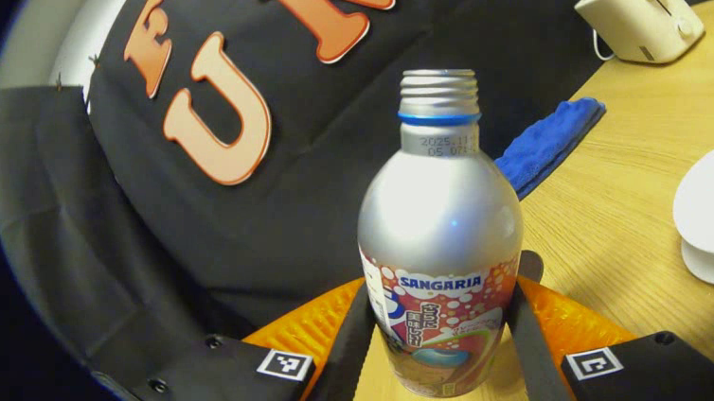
<question>Which one is farther, camera-wise: the blue cloth at (x=552, y=142) or pixel (x=331, y=110)?</question>
<answer>pixel (x=331, y=110)</answer>
<question>Which is closer: pixel (x=270, y=198), the toaster at (x=640, y=12)?</question>
<answer>the toaster at (x=640, y=12)</answer>
<question>Quick one: the table at (x=681, y=95) nearer the lens than pixel (x=443, y=371)? Yes or no?</question>
<answer>no</answer>
